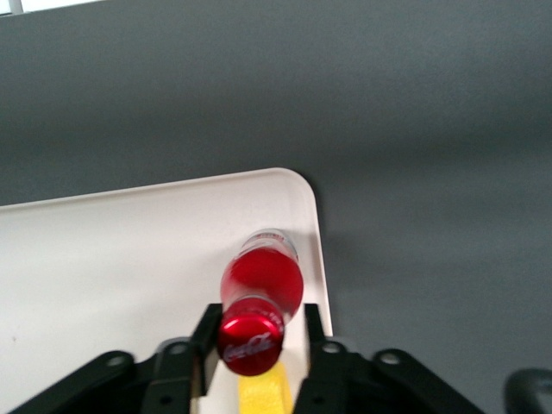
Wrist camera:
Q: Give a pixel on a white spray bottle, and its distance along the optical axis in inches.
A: I don't see the white spray bottle anywhere in the frame.
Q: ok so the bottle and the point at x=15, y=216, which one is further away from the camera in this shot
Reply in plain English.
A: My answer is the point at x=15, y=216.
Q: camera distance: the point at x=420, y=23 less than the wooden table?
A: I don't see a wooden table.
